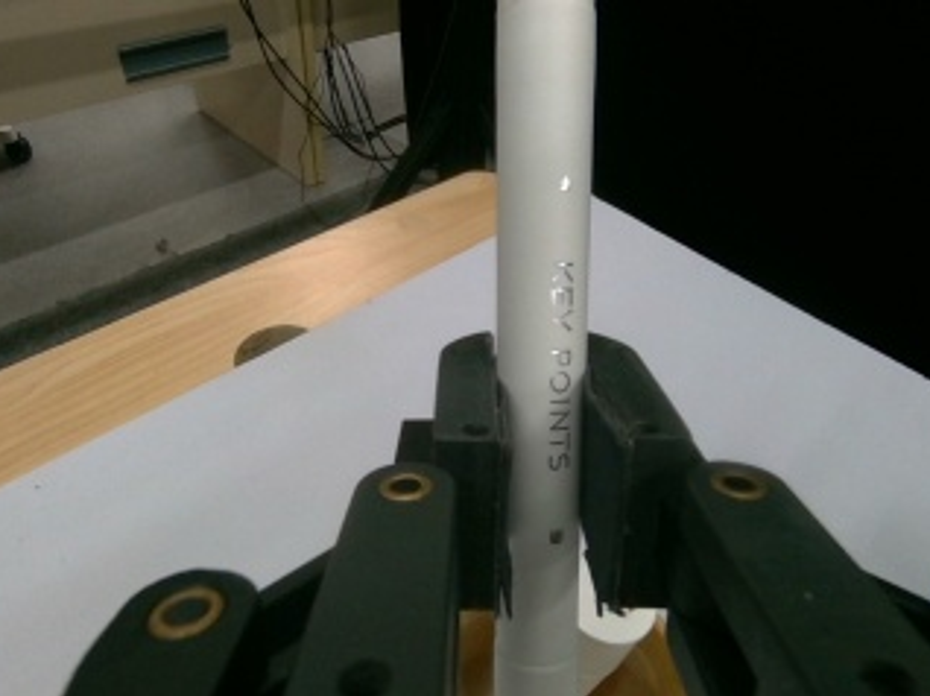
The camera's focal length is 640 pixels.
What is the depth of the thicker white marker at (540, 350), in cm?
8.7
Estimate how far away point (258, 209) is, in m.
1.521
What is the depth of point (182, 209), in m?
1.500
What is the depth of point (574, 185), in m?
0.087
